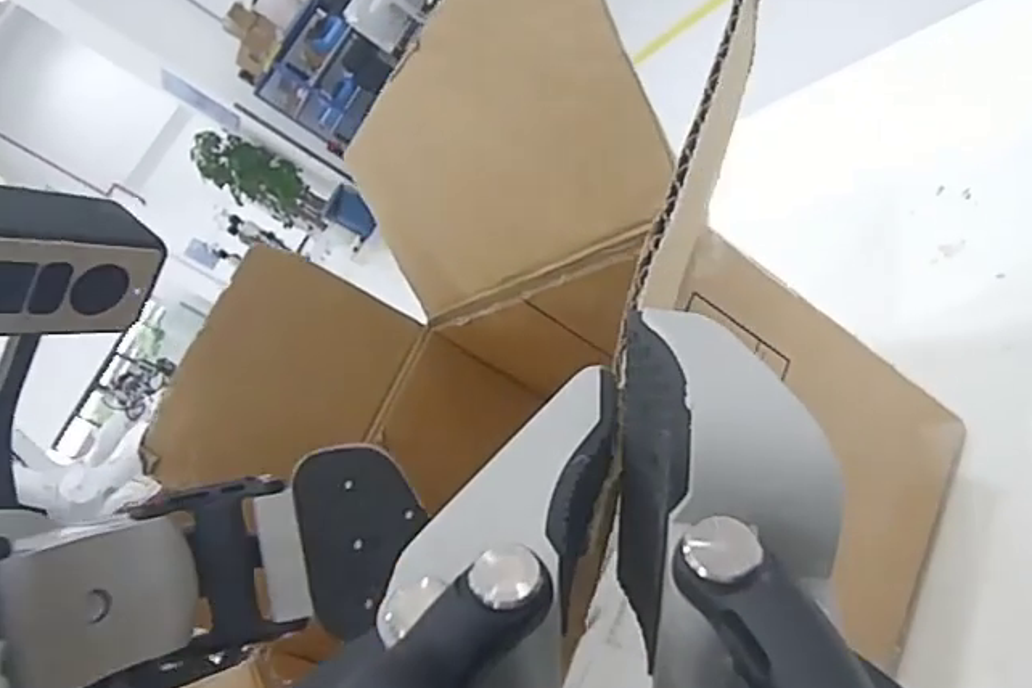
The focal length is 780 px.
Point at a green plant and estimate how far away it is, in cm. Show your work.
Location: (256, 176)
Opposite edges: (192, 152), (306, 197)
Size in the image = √((306 − 192)² + (197 − 152)²) = 123 px
Physical size ≈ 114.4 cm
Depth = focal length × physical size / size in the image = 780 × 114.4 / 123 = 725.5 cm
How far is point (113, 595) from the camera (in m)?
0.205
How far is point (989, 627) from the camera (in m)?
0.275
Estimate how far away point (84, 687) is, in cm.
19.4
